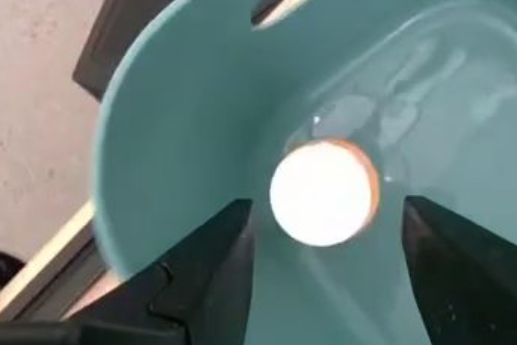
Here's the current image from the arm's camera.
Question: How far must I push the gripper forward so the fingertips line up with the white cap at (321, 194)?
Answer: 0.021m.

